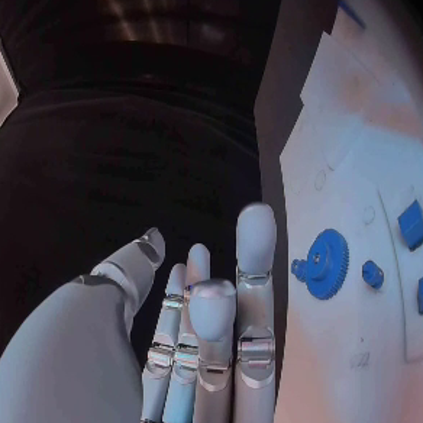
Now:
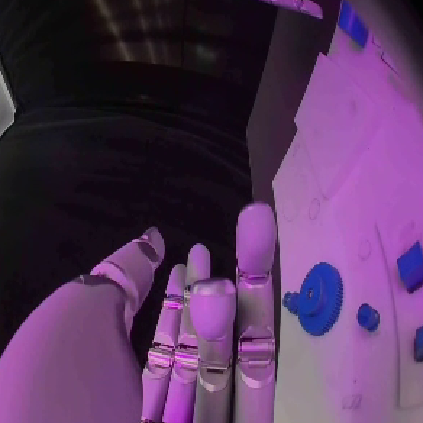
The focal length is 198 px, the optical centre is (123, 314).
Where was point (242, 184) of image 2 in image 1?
[249, 162]
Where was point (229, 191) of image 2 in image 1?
[236, 170]
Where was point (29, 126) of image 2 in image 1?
[33, 109]
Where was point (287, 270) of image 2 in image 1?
[294, 240]
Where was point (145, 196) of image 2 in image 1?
[152, 174]
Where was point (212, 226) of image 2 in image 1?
[219, 204]
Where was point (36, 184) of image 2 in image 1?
[42, 166]
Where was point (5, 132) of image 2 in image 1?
[8, 116]
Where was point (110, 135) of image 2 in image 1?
[115, 115]
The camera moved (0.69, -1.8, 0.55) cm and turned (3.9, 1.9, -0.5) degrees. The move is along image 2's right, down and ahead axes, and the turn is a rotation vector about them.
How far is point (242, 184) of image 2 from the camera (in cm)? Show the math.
In image 1: (249, 162)
Lens distortion: too large to triangulate
Depth ≈ 74.9 cm
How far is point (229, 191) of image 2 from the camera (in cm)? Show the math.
In image 1: (236, 170)
Lens distortion: too large to triangulate
Depth ≈ 74.7 cm
